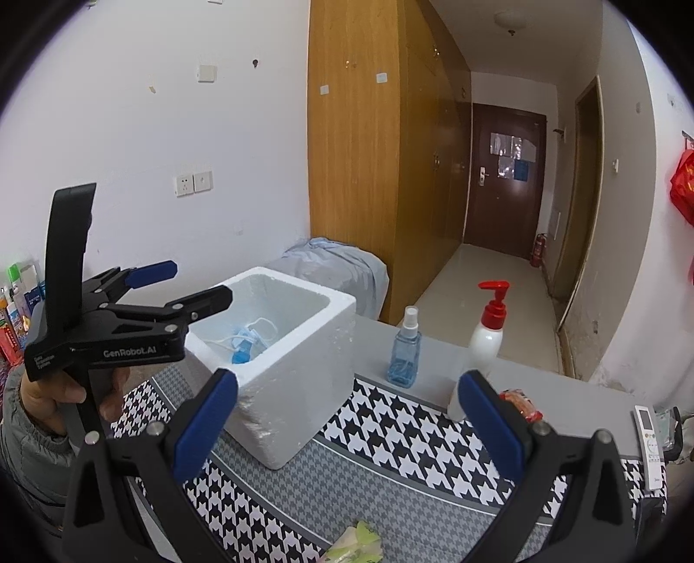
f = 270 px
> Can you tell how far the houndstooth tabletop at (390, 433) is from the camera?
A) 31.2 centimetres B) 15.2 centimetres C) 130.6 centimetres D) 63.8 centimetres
A
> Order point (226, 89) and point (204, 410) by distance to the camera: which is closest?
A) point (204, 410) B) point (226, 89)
A
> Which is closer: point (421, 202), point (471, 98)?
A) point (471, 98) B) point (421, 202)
B
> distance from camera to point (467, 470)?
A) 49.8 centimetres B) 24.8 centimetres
B
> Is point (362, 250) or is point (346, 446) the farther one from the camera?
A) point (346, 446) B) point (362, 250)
B
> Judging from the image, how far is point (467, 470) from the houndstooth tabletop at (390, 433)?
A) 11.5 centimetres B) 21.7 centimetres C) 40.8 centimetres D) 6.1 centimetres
A
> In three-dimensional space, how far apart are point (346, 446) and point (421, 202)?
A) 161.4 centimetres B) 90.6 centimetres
A
